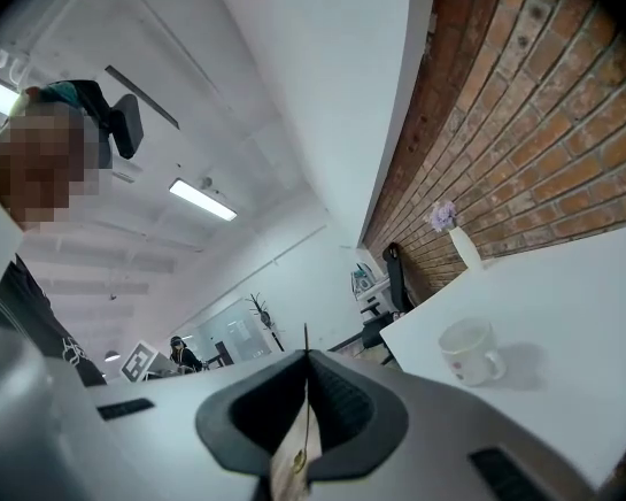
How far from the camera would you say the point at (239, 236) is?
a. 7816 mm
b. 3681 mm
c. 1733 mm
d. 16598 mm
b.
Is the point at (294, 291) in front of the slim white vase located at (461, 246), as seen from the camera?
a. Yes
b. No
b.
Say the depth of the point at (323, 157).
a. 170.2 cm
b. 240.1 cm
a.
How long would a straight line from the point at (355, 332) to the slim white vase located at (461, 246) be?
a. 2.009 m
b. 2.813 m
b.
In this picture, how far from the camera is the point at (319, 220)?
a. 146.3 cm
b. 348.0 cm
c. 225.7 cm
b.
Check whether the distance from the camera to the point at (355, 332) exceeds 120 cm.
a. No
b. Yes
b.
